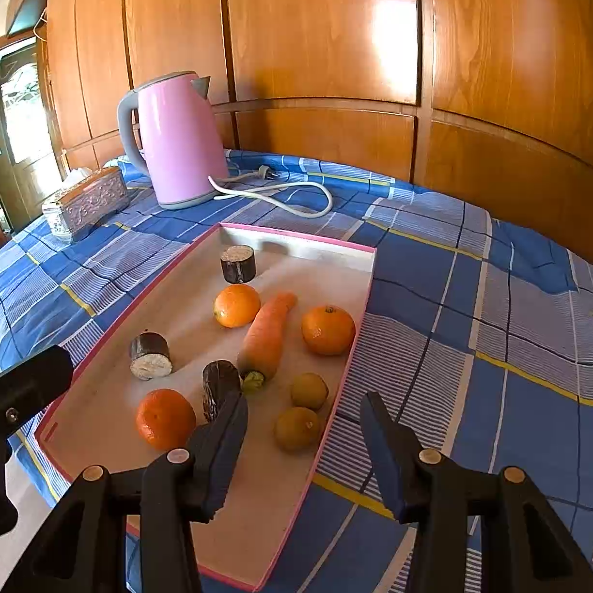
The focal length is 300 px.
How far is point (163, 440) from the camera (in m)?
0.15
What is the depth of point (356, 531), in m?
0.14
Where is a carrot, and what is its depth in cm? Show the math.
Pixel: (263, 337)
Edges: (245, 335), (282, 345)
Apparent span = sqrt((282 - 245)^2 + (345 - 335)^2) = 38 px
Real span ≈ 2.8 cm
Depth = focal length * real span / apparent span = 300 * 2.8 / 38 = 22.1 cm
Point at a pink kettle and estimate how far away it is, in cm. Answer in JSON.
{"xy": [179, 141], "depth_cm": 38.9}
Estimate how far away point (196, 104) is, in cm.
36.4
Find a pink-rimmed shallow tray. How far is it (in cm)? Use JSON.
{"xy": [125, 315], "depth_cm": 22.6}
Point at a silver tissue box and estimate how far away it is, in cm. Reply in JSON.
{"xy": [84, 204], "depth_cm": 42.9}
